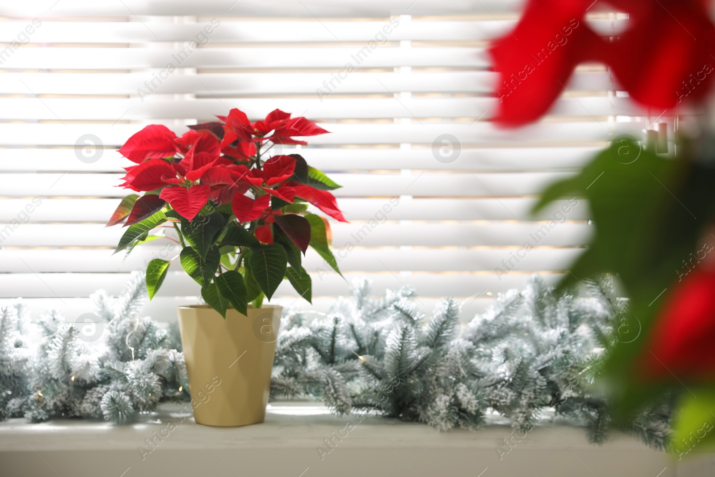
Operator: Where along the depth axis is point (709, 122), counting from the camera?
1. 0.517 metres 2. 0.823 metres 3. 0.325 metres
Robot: 3.
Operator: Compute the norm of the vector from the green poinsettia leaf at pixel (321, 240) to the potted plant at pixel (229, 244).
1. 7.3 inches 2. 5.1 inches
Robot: 2.
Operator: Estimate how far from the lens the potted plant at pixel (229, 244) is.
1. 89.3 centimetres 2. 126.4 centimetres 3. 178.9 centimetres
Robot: 1.
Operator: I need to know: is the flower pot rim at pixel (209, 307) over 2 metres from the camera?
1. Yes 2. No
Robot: 2.
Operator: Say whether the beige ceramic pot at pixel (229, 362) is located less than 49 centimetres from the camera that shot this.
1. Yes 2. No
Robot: 2.
